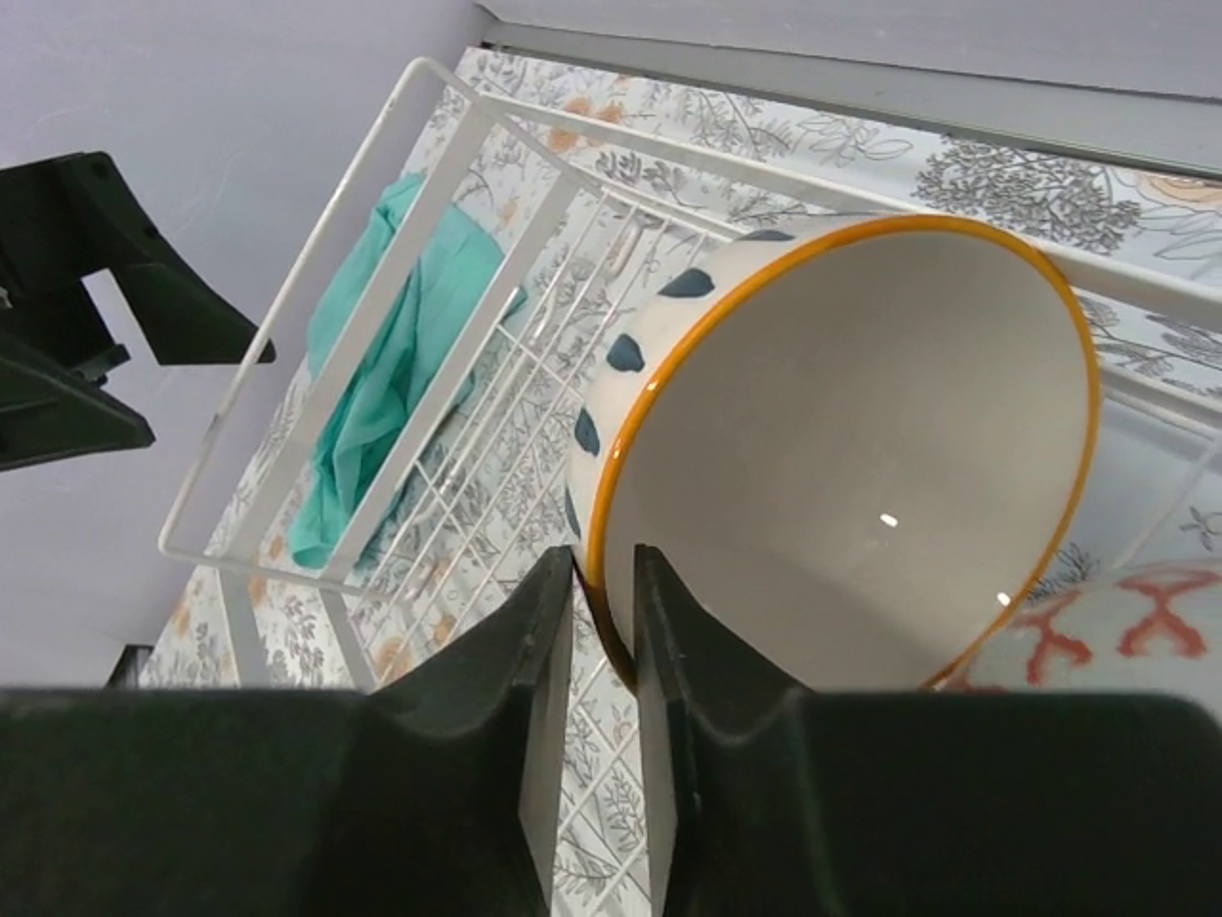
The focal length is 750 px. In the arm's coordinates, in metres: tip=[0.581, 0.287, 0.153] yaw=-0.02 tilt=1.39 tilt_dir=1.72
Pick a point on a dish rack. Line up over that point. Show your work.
Dish rack: at (621, 228)
Where the gripper would land: (604, 563)
Gap right in the image ≈ -0.108 m, after correcting for the viewing angle (in raw pixels, the point is right of the landing spot)
Gap up in the image ≈ 0.243 m
Image right, in the arm's axes = (cos(yaw), sin(yaw)) = (cos(-0.02), sin(-0.02)) = (1.000, -0.020)
Image up, in the arm's axes = (-sin(yaw), cos(yaw)) = (0.020, 1.000)
Move = gap right · image right + gap up · image up = -0.108 · (1.000, -0.020) + 0.243 · (0.020, 1.000) = (-0.103, 0.245) m
Goal = tip + move = (0.581, 0.287) + (-0.103, 0.245) = (0.478, 0.532) m
Length of the move = √((-0.103)² + 0.245²) = 0.266 m
Lined up to begin with (within 0.02 m)? 0.266 ≥ 0.02, so no
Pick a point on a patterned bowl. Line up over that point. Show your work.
Patterned bowl: at (808, 421)
Where the gripper would land: (604, 563)
Gap right in the image ≈ 0.030 m
Gap up in the image ≈ 0.035 m
Image right, in the arm's axes = (cos(yaw), sin(yaw)) = (cos(-0.02), sin(-0.02)) = (1.000, -0.020)
Image up, in the arm's axes = (-sin(yaw), cos(yaw)) = (0.020, 1.000)
Move = gap right · image right + gap up · image up = 0.030 · (1.000, -0.020) + 0.035 · (0.020, 1.000) = (0.031, 0.034) m
Goal = tip + move = (0.581, 0.287) + (0.031, 0.034) = (0.612, 0.321) m
Length of the move = √(0.031² + 0.034²) = 0.046 m
Lined up to begin with (within 0.02 m)? 0.046 ≥ 0.02, so no
